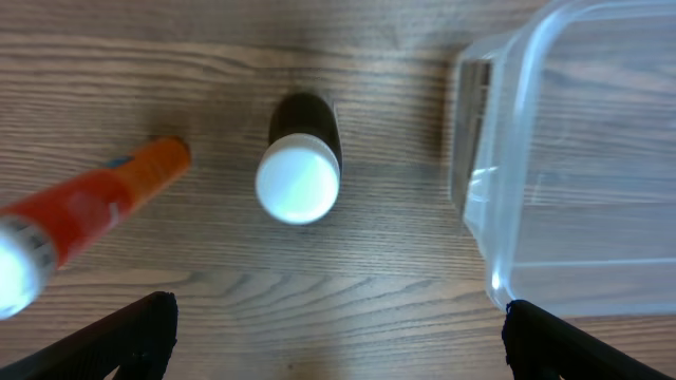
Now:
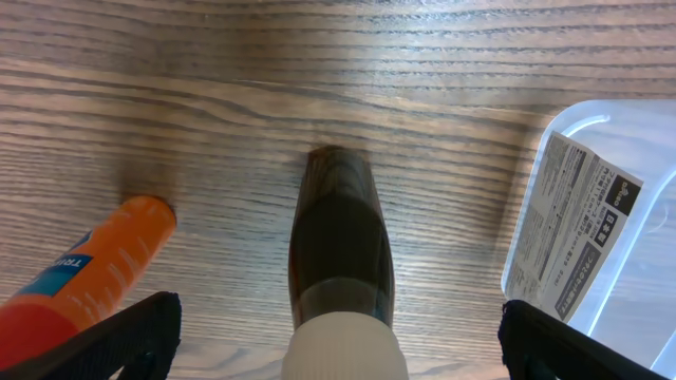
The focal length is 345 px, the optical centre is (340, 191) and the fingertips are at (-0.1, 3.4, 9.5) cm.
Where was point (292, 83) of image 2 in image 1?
[271, 41]
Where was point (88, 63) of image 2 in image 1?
[128, 35]
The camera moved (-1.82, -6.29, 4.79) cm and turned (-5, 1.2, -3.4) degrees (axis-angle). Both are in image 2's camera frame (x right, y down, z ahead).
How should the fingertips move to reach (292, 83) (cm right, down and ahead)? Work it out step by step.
In image 1: (271, 41)
Lens distortion: small
Corrected for the turn = (271, 41) rotated by (5, -1.2, 3.4) degrees = (271, -1)
Shift in y = -1 − 83 = -84 px
Pixels from centre = -1 − 191 = -192 px
Depth = (focal length × move down − pixels from centre × move ahead) ÷ shift = (345 × (-6.29) − (-192) × 4.79) ÷ (-84) = (-2170.05 − (-919.68)) ÷ (-84) = -1250.37 ÷ (-84) = 14.9 cm
Right of the camera = (x − centre x) × depth ÷ focal length = (292 − 340) × 14.9 ÷ 345 = -2.1 cm
Down from the camera = (y − centre y) × depth ÷ focal length = (83 − 191) × 14.9 ÷ 345 = -4.7 cm
From the fingertips = (right, down, depth) − fingertips = (-2.1, -4.7, 14.9) − (-0.1, 3.4, 9.5) = (-2.0, -8.1, 5.4) cm
Between the fingers? no
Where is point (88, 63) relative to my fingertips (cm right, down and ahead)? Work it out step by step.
In image 1: (128, 35)
Lens distortion: small
Corrected for the turn = (128, 35) rotated by (5, -1.2, 3.4) degrees = (119, -19)
Shift in y = -19 − 63 = -82 px
Pixels from centre = -19 − 191 = -210 px
Depth = (focal length × move down − pixels from centre × move ahead) ÷ shift = (345 × (-6.29) − (-210) × 4.79) ÷ (-82) = (-2170.05 − (-1005.9)) ÷ (-82) = -1164.15 ÷ (-82) = 14.2 cm
Right of the camera ≈ -10.6 cm
Down from the camera ≈ -5.3 cm
From the fingertips = (right, down, depth) − fingertips = (-10.6, -5.3, 14.2) − (-0.1, 3.4, 9.5) = (-10.5, -8.7, 4.7) cm
Between the fingers? no
